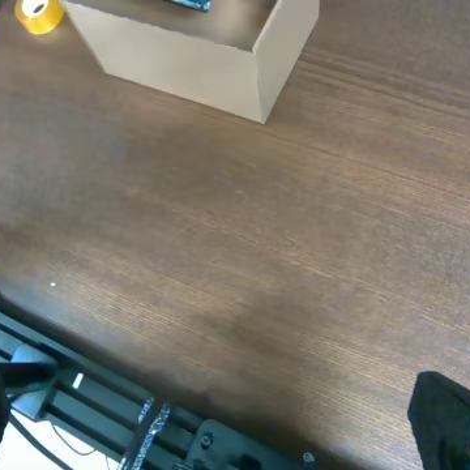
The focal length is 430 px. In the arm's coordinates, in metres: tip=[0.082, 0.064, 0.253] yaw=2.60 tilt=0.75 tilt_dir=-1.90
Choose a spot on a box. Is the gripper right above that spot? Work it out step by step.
Box: at (201, 59)
Going straight down, the gripper lands at: (274, 370)
Offset right in the image: about -0.046 m
Offset up in the image: about 0.248 m
Image right, in the arm's axes = (cos(yaw), sin(yaw)) = (cos(2.60), sin(2.60)) = (-0.857, 0.516)
Image up, in the arm's axes = (-sin(yaw), cos(yaw)) = (-0.516, -0.857)
Move = offset right * image right + offset up * image up = -0.046 * (-0.857, 0.516) + 0.248 * (-0.516, -0.857) = (-0.089, -0.236) m
Target = tip + move = (0.082, 0.064) + (-0.089, -0.236) = (-0.007, -0.172) m
Length of the move = sqrt((-0.089)^2 + (-0.236)^2) = 0.252 m
Lined up (within 0.02 m)? 0.252 >= 0.02, so no
